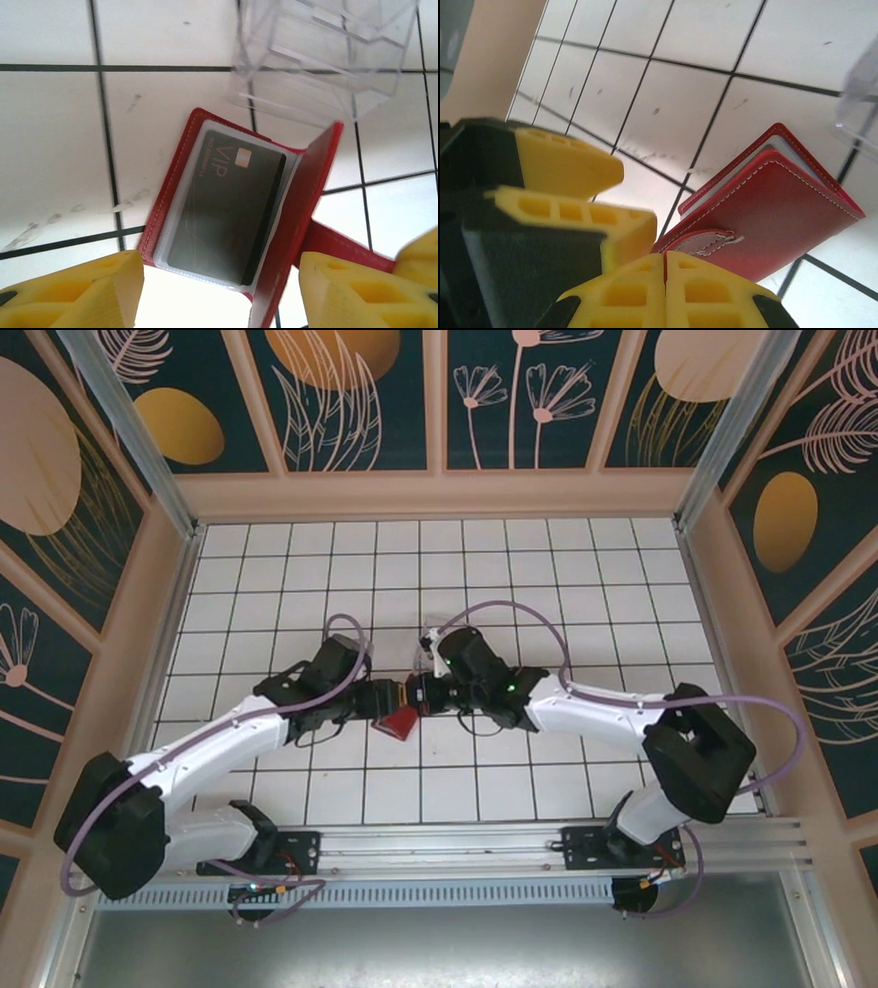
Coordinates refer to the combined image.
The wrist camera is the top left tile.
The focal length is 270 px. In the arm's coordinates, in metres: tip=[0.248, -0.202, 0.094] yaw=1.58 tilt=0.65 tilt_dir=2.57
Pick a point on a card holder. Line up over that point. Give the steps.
Card holder: at (306, 199)
Spot straight below the gripper: (172, 229)
Error right in the image: about 0.037 m
Error up in the image: about 0.022 m
Image right, in the arm's axes = (cos(yaw), sin(yaw)) = (cos(1.58), sin(1.58)) = (-0.009, 1.000)
Image up, in the arm's axes = (-sin(yaw), cos(yaw)) = (-1.000, -0.009)
Move = error right * image right + error up * image up = 0.037 * (-0.009, 1.000) + 0.022 * (-1.000, -0.009) = (-0.022, 0.037) m
Goal = tip + move = (0.248, -0.202) + (-0.022, 0.037) = (0.226, -0.165) m
Length of the move = sqrt((-0.022)^2 + 0.037^2) = 0.043 m
Lined up before moving (within 0.02 m)? 0.043 >= 0.02, so no
